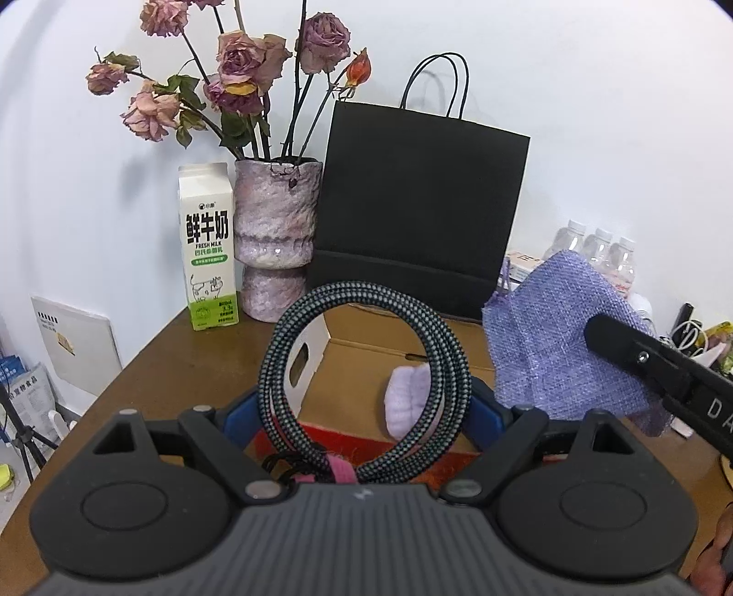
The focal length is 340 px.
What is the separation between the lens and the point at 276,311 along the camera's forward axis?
0.506 meters

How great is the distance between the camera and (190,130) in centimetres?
49.8

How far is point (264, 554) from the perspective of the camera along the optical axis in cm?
4.1

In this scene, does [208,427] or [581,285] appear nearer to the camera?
[208,427]

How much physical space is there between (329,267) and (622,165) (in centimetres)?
54.6

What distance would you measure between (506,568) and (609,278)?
631mm

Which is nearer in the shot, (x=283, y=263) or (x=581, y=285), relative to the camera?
(x=581, y=285)

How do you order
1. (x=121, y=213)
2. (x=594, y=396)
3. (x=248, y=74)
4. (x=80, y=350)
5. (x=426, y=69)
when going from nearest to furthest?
(x=594, y=396), (x=248, y=74), (x=426, y=69), (x=121, y=213), (x=80, y=350)

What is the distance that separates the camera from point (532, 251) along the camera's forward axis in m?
0.541

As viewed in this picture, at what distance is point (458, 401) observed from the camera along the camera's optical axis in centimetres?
12.0

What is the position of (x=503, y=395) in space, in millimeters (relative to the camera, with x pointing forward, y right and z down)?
(186, 82, 53)

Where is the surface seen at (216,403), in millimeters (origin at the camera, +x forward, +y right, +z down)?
(347, -166, 110)

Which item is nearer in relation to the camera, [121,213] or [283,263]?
[283,263]

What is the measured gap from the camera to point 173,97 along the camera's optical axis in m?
0.296

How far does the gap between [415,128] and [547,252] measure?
326 mm

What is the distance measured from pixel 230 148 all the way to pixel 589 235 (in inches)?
23.60

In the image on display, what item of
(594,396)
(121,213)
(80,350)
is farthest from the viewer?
(80,350)

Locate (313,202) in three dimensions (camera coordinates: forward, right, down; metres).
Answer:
(0.453, -0.071, -0.141)

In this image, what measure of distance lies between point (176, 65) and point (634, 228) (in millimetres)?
905

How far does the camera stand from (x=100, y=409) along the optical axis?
0.294 meters

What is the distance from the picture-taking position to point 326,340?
47.0 cm

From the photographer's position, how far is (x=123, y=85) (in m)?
0.451

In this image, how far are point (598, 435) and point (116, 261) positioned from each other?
2.776 feet
